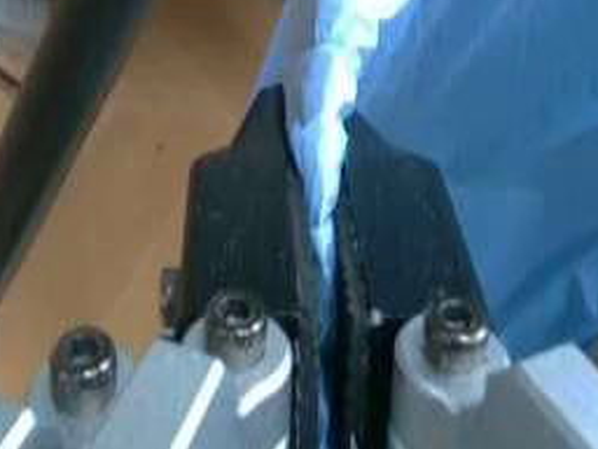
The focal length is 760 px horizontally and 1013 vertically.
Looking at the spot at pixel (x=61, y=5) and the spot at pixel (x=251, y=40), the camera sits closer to the spot at pixel (x=61, y=5).
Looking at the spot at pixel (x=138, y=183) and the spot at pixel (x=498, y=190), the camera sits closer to the spot at pixel (x=498, y=190).
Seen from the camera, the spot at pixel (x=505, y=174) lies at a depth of 0.224 meters.
